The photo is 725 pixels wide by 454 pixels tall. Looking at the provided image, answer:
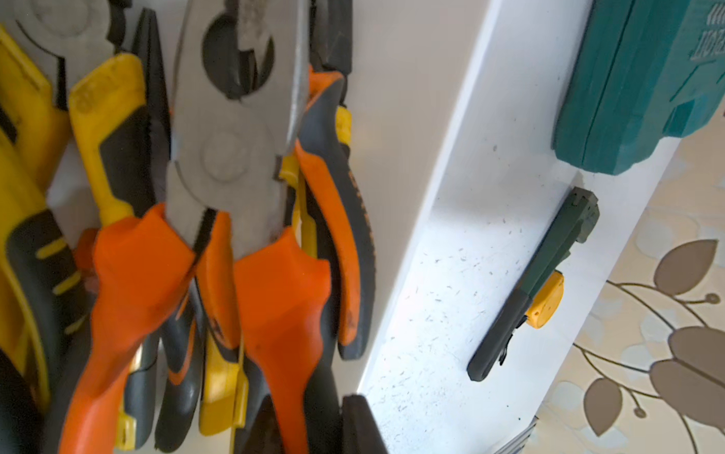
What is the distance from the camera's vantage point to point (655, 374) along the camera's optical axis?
725 millimetres

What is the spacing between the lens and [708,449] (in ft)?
2.25

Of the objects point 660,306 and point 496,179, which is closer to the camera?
point 496,179

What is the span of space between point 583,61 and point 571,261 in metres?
0.29

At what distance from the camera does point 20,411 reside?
73 mm

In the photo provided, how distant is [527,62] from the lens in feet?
0.82

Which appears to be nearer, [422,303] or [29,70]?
[29,70]

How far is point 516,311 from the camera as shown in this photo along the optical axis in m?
0.40

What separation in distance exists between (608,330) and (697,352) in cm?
11.8

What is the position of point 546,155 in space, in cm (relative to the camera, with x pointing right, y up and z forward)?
(15.8, 6.0, 32.7)

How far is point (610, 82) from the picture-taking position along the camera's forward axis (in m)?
0.28

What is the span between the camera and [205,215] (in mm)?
71

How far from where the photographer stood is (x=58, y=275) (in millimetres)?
75

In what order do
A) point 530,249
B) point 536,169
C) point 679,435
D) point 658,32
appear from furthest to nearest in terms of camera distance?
point 679,435
point 530,249
point 536,169
point 658,32

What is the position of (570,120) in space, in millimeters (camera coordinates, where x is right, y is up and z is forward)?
(162, 80, 301)

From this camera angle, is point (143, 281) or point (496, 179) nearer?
point (143, 281)

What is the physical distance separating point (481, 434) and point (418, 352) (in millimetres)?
348

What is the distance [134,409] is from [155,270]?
0.07m

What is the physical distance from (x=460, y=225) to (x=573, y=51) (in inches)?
5.97

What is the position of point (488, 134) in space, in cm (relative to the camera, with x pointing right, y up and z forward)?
(8.4, 6.0, 25.2)

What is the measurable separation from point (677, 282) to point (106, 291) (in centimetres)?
88.4

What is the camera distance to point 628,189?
54.9cm

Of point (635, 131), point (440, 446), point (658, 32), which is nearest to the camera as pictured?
point (658, 32)
